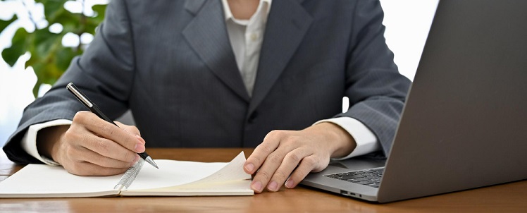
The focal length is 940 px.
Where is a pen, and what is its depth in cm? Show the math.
Pixel: (101, 115)
Endpoints: (67, 84), (158, 168)
Apparent size = sqrt((158 - 67)**2 + (168 - 84)**2) = 124 px
Actual size ~ 13.3 cm
Depth = focal length * actual size / apparent size = 940 * 13.3 / 124 = 100.8 cm
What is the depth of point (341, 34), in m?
1.468
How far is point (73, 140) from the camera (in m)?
1.009
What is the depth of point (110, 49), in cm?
146.0
